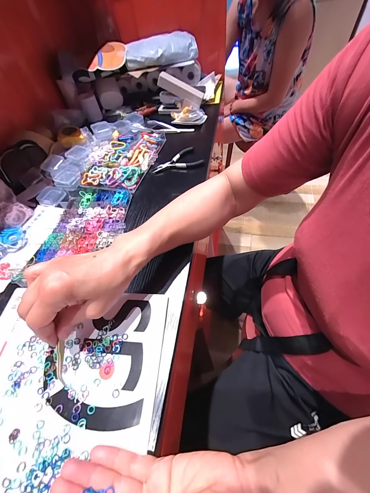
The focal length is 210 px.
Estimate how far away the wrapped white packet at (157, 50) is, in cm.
59.1
